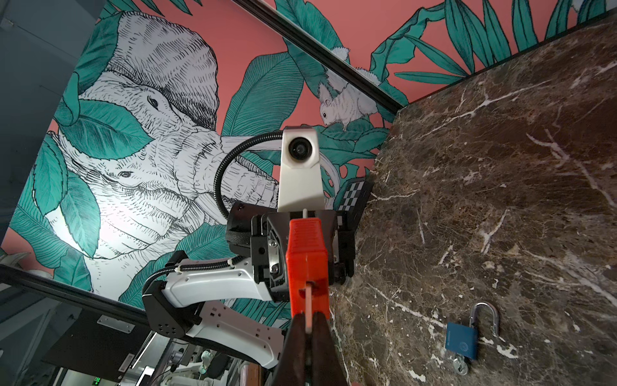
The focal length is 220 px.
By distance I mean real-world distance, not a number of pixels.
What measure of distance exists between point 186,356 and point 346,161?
0.80 meters

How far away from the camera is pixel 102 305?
0.69m

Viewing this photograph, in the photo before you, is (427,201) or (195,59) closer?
(427,201)

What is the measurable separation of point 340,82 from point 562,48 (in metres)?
0.55

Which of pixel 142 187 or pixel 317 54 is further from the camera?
pixel 317 54

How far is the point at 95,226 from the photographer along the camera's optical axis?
67.3 centimetres

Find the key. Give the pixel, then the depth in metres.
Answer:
(309, 301), 0.097 metres

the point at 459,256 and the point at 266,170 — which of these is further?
the point at 266,170

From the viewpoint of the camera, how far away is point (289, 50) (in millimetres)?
740

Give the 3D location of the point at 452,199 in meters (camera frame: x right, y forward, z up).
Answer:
(0.282, 0.415, 0.001)

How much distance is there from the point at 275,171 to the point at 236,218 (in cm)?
50.2

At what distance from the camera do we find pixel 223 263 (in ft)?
1.17

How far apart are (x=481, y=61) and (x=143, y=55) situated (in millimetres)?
913

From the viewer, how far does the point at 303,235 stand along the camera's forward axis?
0.400 feet

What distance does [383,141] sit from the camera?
845mm

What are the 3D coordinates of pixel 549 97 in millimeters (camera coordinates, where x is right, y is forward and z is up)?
(376, 335, 149)

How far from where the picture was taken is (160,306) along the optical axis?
345mm

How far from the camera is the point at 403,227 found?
19.97 inches
